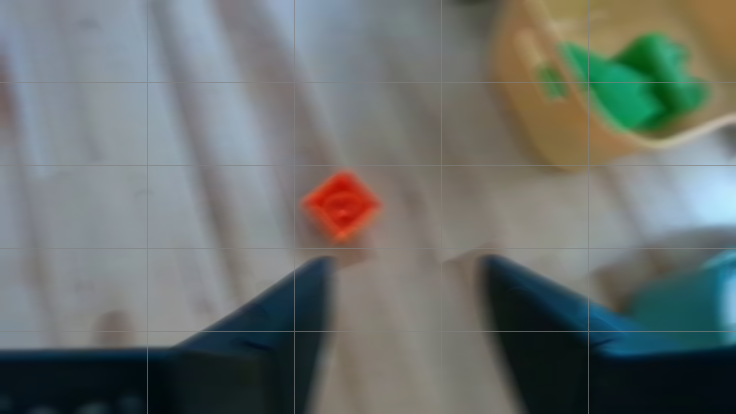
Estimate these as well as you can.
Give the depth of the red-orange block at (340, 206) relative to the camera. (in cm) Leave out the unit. 22.4
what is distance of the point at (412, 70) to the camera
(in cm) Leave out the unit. 28.0
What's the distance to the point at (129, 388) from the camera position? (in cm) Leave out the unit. 3.6
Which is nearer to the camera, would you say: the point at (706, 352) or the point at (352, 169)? point at (706, 352)
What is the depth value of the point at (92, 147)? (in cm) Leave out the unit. 23.4
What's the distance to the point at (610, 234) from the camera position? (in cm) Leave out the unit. 26.2
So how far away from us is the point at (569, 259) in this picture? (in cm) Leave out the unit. 25.3
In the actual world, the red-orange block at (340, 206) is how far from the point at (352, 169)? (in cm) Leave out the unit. 3.9
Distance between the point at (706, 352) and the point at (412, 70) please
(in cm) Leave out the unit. 26.8
